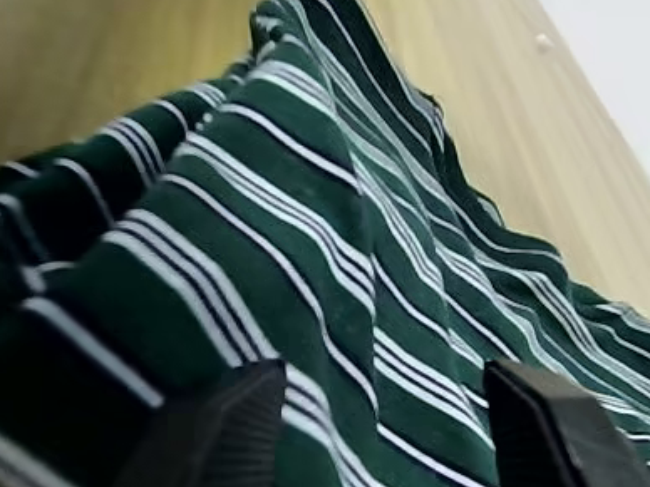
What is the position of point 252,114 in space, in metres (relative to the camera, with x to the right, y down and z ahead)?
(-0.019, -0.033, 0.141)

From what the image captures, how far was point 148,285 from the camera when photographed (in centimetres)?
10.0

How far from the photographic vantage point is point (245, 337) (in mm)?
105

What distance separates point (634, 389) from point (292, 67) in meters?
0.26

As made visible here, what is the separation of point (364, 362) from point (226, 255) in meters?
0.05

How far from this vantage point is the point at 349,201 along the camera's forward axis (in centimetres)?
14.4

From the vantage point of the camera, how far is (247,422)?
0.08m

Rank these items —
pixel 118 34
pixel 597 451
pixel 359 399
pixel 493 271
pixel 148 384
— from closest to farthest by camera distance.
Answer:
pixel 597 451, pixel 148 384, pixel 359 399, pixel 118 34, pixel 493 271

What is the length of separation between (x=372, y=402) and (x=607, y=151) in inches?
23.47

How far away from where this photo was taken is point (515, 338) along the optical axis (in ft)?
0.75

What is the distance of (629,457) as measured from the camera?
60 millimetres

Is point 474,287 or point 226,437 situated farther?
point 474,287

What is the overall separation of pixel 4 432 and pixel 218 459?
0.05 meters

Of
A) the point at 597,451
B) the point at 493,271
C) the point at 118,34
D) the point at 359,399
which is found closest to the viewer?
the point at 597,451

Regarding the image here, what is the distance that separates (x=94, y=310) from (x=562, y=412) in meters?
0.08

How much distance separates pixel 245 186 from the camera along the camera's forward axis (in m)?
0.13

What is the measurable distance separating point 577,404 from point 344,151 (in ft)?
0.32

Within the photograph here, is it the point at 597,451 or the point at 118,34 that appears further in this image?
the point at 118,34

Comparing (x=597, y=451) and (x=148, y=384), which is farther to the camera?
(x=148, y=384)

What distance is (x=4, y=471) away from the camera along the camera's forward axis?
89mm

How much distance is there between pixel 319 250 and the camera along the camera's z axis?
131 millimetres

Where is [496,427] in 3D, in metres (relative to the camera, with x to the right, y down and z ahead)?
(0.030, 0.032, 0.084)

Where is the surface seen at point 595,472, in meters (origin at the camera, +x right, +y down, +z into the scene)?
(0.033, 0.027, 0.057)
